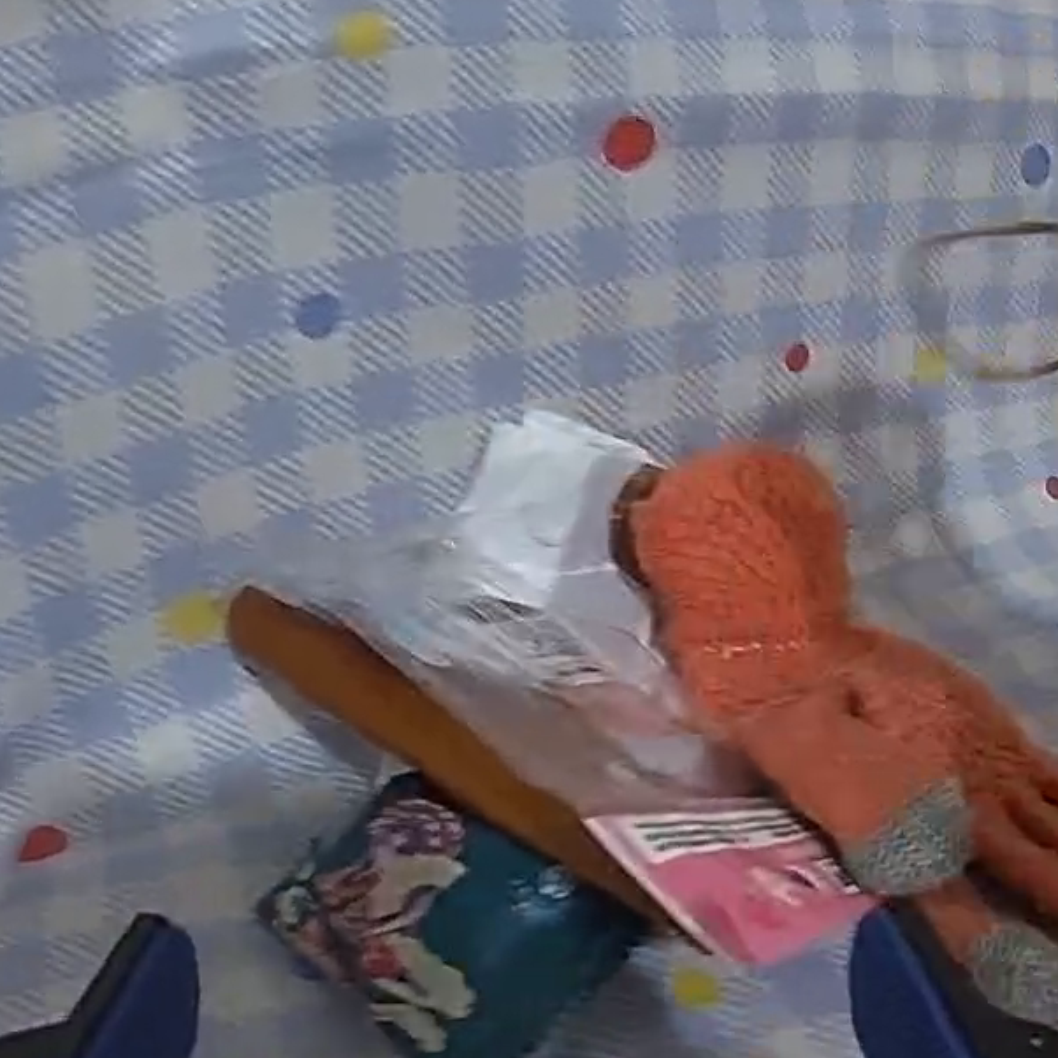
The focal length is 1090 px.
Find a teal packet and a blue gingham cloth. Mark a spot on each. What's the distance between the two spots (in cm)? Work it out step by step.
Teal packet: at (454, 932), depth ≈ 19.2 cm
Blue gingham cloth: at (102, 174), depth ≈ 20.2 cm
Difference across the image ≈ 17.0 cm
Depth difference = 20.2 - 19.2 = 1.0 cm
Straight-line distance = √(difference across the image² + depth difference²) = √(17.0² + 1.0²) = 17.0 cm
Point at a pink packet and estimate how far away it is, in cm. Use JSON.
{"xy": [737, 879], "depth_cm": 16.5}
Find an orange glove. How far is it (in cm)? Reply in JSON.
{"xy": [805, 666], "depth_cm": 25.5}
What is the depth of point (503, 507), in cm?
28.8
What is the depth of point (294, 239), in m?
0.234
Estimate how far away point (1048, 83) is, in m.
0.294
